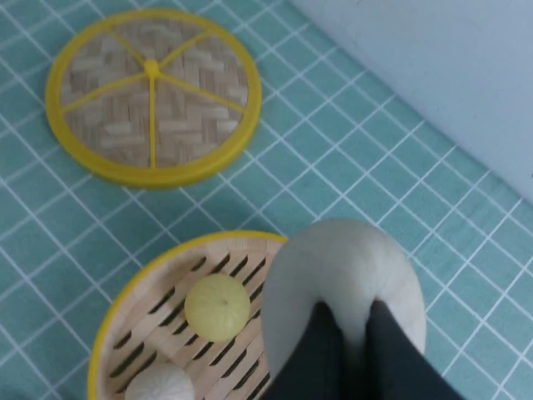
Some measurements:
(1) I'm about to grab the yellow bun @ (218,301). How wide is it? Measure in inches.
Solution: Around 2.1 in
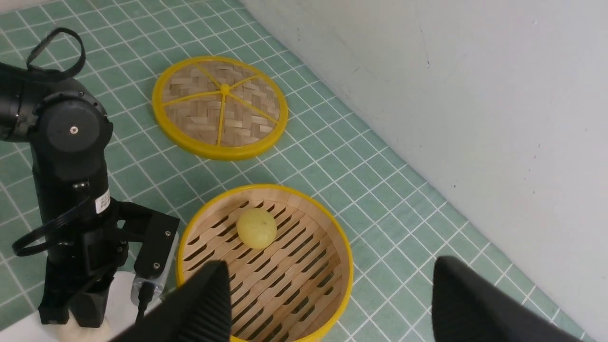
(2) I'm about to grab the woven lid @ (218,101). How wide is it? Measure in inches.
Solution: Around 8.8 in
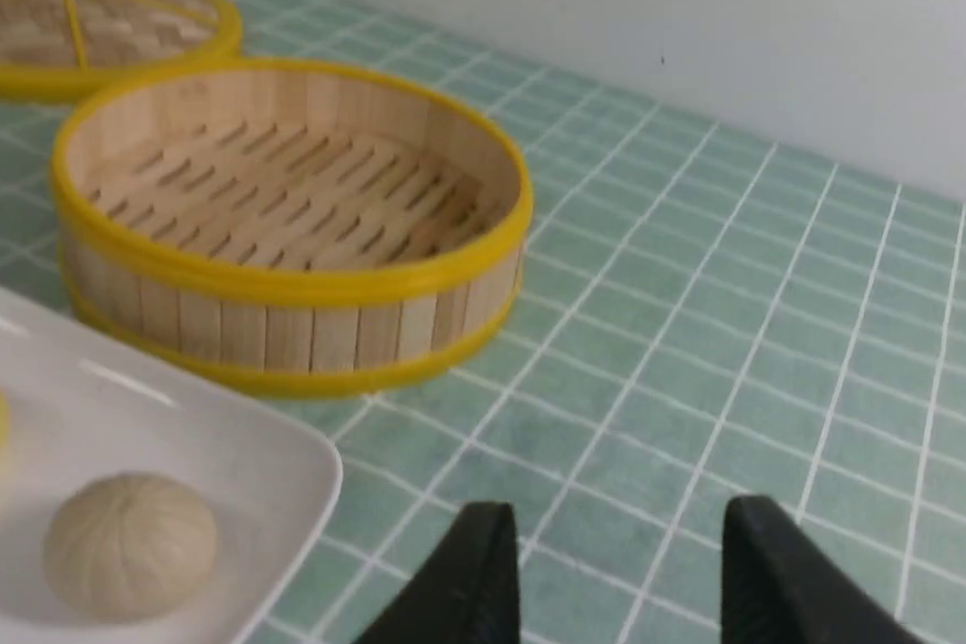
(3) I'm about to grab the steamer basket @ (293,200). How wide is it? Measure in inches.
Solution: Around 8.0 in
